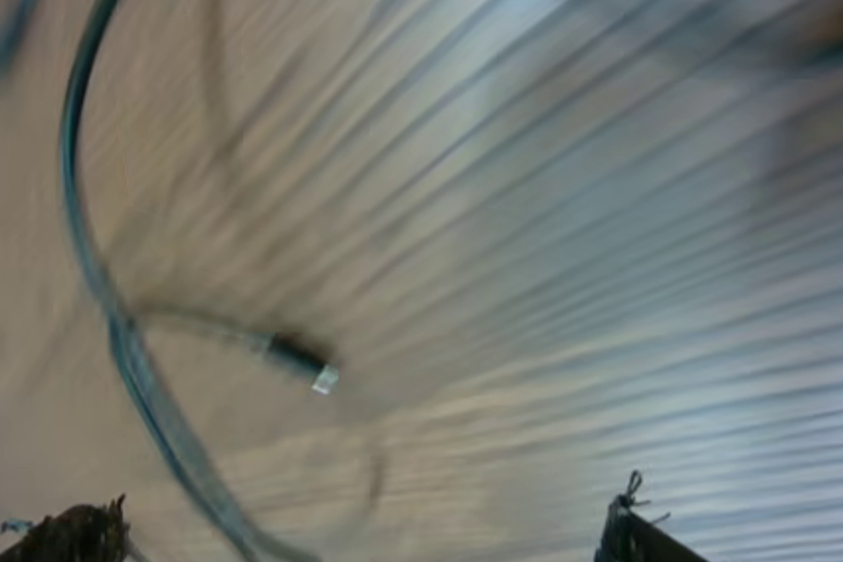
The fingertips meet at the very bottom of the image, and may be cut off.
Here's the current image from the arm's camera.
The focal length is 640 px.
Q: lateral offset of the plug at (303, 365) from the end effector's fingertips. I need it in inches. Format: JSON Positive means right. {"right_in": -1.0}
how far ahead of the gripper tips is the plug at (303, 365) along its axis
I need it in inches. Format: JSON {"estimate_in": 6.0}
